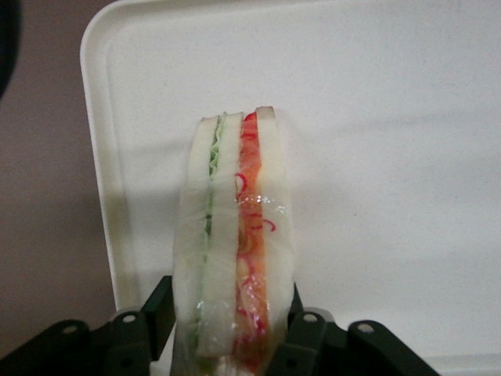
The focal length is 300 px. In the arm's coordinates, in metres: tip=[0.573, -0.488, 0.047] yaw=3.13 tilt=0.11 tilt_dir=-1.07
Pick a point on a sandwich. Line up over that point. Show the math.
Sandwich: at (234, 242)
Going straight down, the gripper lands at: (230, 289)
Gap right in the image ~ 0.007 m
Gap up in the image ~ 0.034 m
Image right, in the arm's axes = (cos(yaw), sin(yaw)) = (cos(3.13), sin(3.13)) = (-1.000, 0.012)
Image up, in the arm's axes = (-sin(yaw), cos(yaw)) = (-0.012, -1.000)
Move = gap right * image right + gap up * image up = 0.007 * (-1.000, 0.012) + 0.034 * (-0.012, -1.000) = (-0.007, -0.034) m
Goal = tip + move = (0.573, -0.488) + (-0.007, -0.034) = (0.566, -0.522) m
Distance to move = sqrt((-0.007)**2 + (-0.034)**2) = 0.035 m
Lined up before moving (within 0.02 m)? 0.035 >= 0.02, so no
